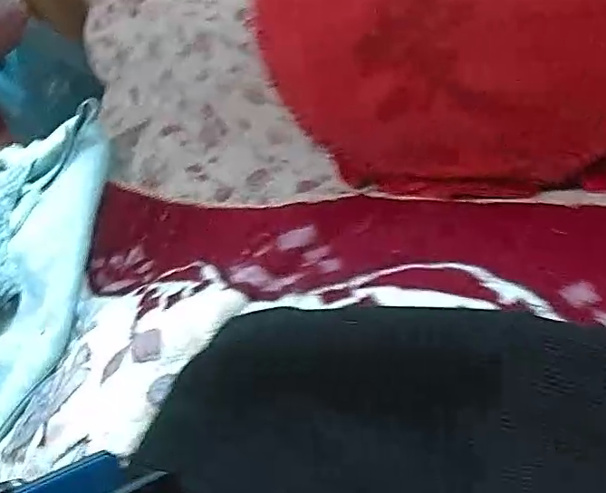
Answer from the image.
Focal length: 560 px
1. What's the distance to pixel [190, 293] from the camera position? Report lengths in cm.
44.6 cm
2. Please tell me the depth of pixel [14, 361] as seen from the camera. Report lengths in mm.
520 mm
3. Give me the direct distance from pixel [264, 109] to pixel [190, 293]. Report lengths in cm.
30.2 cm
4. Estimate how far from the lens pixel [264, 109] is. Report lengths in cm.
66.8 cm
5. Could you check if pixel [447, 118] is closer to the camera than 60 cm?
yep
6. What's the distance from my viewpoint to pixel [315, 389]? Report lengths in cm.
20.4 cm
